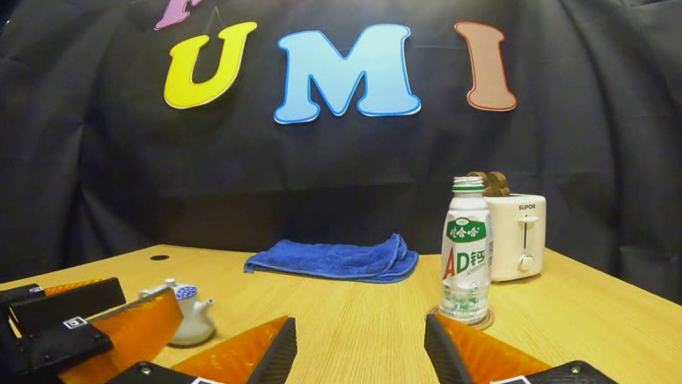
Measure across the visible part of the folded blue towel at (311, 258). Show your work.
Physical span ≈ 35.6 cm
Endpoints: (248, 258), (417, 258)
Apparent span = 417 - 248 = 169 px
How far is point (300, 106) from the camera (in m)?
0.622
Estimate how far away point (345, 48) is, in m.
0.617
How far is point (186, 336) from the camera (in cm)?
23.3
